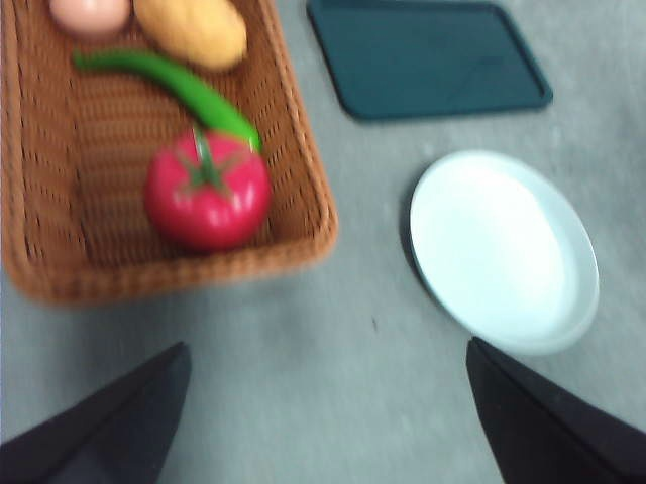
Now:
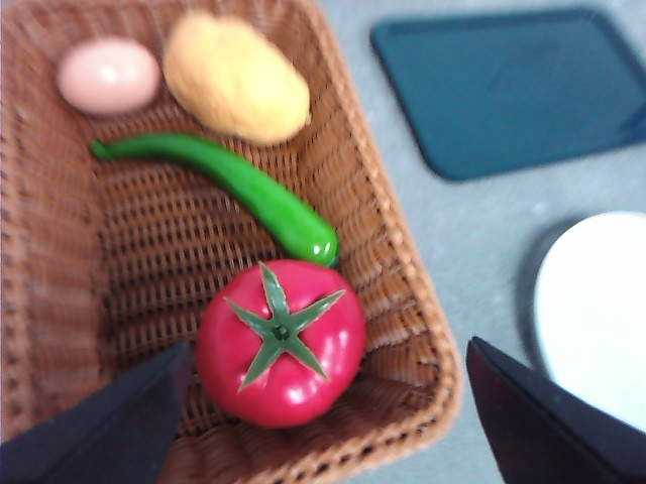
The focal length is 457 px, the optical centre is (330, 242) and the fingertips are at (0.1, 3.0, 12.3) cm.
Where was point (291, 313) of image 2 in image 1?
[214, 161]
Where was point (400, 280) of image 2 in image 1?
[301, 167]
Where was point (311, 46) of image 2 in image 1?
out of view
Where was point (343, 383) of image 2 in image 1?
[251, 221]
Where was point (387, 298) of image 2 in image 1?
[292, 181]
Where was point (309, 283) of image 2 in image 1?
[229, 147]
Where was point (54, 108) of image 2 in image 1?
[45, 24]
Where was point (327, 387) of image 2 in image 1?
[238, 219]
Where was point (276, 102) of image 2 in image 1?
[219, 32]
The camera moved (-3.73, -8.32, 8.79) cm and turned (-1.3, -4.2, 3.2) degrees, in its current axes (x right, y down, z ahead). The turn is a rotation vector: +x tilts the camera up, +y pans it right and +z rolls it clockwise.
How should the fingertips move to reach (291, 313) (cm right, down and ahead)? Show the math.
In image 1: (214, 161)
Lens distortion: small
Without the rotation = (214, 161) rotated by (1.3, 4.2, -3.2) degrees = (244, 157)
Parallax in y = 157 − 313 = -156 px
Pixels from centre = 157 − 242 = -85 px
Depth = (focal length × move down − pixels from centre × move ahead) / parallax = (457 × (-8.32) − (-85) × 8.79) / (-156) = (-3802.24 − (-747.15)) / (-156) = -3055.09 / (-156) = 19.6 cm
Right of the camera = (x − centre x) × depth / focal length = (291 − 330) × 19.6 / 457 = -1.7 cm
Down from the camera = (y − centre y) × depth / focal length = (313 − 242) × 19.6 / 457 = 3.0 cm
Offset = (right, down, depth) − fingertips = (-1.7, 3.0, 19.6) − (0.1, 3.0, 12.3) = (-1.8, 0.0, 7.3) cm
Between the fingers? no
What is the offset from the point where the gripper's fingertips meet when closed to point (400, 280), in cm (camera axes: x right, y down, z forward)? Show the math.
In image 1: (301, 167)
Lens distortion: small
Without the rotation = (301, 167) rotated by (1.3, 4.2, -3.2) degrees = (330, 157)
Parallax in y = 157 − 280 = -123 px
Pixels from centre = 157 − 242 = -85 px
Depth = (focal length × move down − pixels from centre × move ahead) / parallax = (457 × (-8.32) − (-85) × 8.79) / (-123) = (-3802.24 − (-747.15)) / (-123) = -3055.09 / (-123) = 24.8 cm
Right of the camera = (x − centre x) × depth / focal length = (400 − 330) × 24.8 / 457 = 3.8 cm
Down from the camera = (y − centre y) × depth / focal length = (280 − 242) × 24.8 / 457 = 2.1 cm
Offset = (right, down, depth) − fingertips = (3.8, 2.1, 24.8) − (0.1, 3.0, 12.3) = (3.7, -0.9, 12.5) cm
Between the fingers? no
